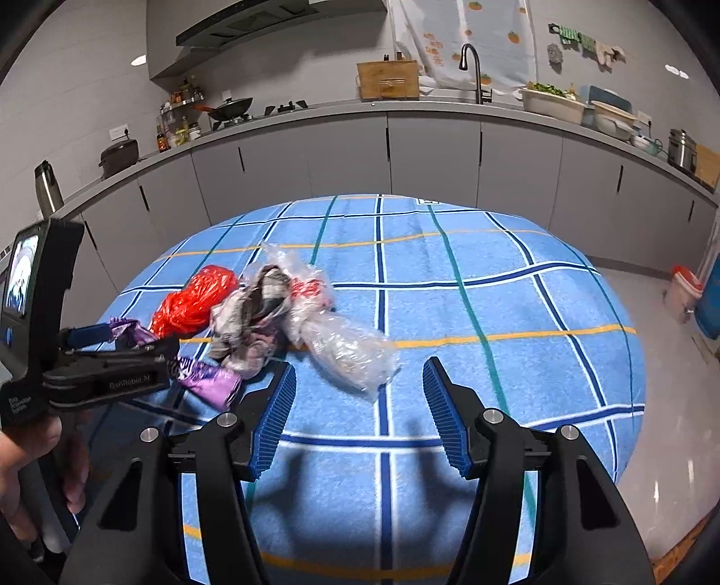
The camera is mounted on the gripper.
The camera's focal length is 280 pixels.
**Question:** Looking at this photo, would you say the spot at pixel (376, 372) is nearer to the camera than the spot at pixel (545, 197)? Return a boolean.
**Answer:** true

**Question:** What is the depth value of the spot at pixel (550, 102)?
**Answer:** 84.6 centimeters

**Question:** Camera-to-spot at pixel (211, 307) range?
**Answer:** 23.6 centimeters

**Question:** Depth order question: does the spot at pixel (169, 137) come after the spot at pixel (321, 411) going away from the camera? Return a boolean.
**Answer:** true

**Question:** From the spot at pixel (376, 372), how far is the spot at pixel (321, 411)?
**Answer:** 4.5 centimeters

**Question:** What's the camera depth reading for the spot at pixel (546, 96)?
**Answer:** 84.0 centimeters

